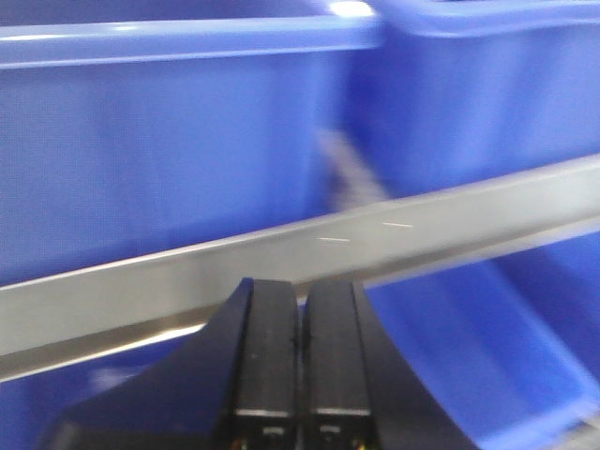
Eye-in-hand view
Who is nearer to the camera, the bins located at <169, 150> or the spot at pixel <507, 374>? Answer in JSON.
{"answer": "bins located at <169, 150>"}
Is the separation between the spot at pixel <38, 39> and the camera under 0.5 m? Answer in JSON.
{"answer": true}
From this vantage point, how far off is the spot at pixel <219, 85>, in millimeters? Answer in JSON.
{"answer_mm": 246}
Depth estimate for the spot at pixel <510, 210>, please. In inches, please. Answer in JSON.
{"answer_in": 16.3}
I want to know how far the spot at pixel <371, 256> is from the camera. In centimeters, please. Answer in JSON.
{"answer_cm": 38.8}
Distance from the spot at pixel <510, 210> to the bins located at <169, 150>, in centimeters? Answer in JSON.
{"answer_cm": 30.7}
